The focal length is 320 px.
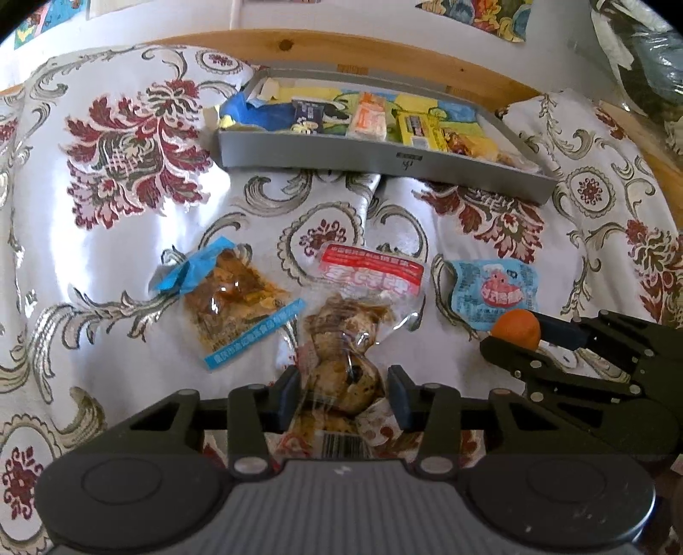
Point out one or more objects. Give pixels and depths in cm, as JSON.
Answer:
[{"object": "mandarin", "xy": [516, 328], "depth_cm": 18.4}, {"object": "grey tray", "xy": [384, 160], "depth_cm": 25.8}, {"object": "floral cloth", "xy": [127, 179], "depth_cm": 19.4}]

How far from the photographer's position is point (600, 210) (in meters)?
0.277

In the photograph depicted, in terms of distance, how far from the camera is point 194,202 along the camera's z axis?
0.228 meters

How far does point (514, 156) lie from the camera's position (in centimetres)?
28.9

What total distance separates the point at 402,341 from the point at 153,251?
0.182 meters

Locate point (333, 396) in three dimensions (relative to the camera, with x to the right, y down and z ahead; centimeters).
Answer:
(-0.5, 4.4, 13.6)

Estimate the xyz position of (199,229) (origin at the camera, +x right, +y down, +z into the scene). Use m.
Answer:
(-0.114, -0.052, 0.226)

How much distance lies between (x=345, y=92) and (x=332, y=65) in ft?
0.166

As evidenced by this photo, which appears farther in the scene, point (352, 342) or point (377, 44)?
point (377, 44)

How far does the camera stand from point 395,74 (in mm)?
400

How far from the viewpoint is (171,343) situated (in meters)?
0.165

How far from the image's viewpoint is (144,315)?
0.165 metres

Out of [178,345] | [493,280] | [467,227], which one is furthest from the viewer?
[467,227]

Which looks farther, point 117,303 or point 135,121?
point 135,121

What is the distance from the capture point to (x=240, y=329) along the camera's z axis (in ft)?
0.583

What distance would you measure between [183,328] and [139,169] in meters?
0.143

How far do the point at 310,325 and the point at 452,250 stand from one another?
15.0 centimetres

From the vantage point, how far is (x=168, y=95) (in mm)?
231
